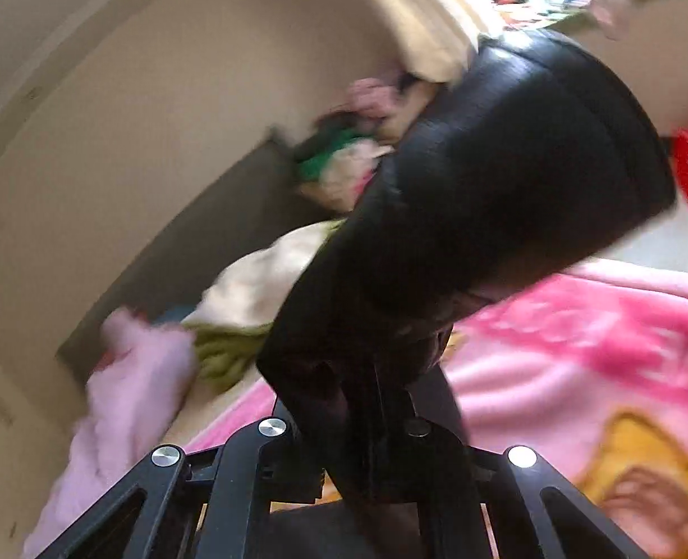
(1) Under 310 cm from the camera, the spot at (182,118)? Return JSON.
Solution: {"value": true}
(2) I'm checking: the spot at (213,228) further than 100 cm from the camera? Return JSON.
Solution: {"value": true}
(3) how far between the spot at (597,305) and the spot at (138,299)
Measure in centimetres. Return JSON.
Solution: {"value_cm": 219.1}
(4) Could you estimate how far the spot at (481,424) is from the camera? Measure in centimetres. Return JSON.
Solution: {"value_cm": 27.2}
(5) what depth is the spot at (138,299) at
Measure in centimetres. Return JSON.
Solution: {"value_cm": 185.4}
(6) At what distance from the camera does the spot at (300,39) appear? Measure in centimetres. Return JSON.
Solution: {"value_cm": 195.0}
